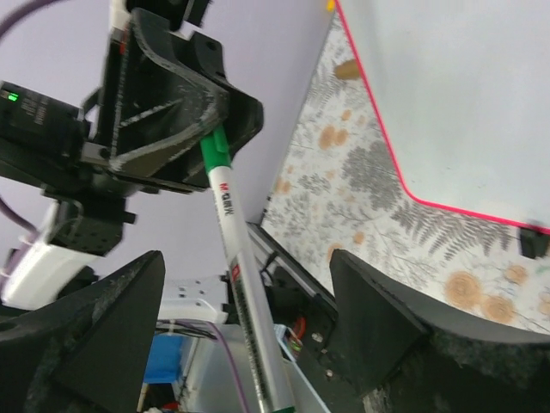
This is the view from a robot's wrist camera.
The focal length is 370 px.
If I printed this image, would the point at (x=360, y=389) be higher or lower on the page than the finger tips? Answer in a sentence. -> In the image, the point at (x=360, y=389) appears lower than the finger tips.
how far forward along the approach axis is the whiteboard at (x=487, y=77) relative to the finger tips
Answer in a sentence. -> The along-axis distance from the fingertips to the whiteboard at (x=487, y=77) works out to 0.178 m.
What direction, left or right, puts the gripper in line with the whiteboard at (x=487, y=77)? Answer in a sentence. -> Aligning the TCP with the whiteboard at (x=487, y=77) requires a shift to the right.
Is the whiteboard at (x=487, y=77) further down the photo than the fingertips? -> No.
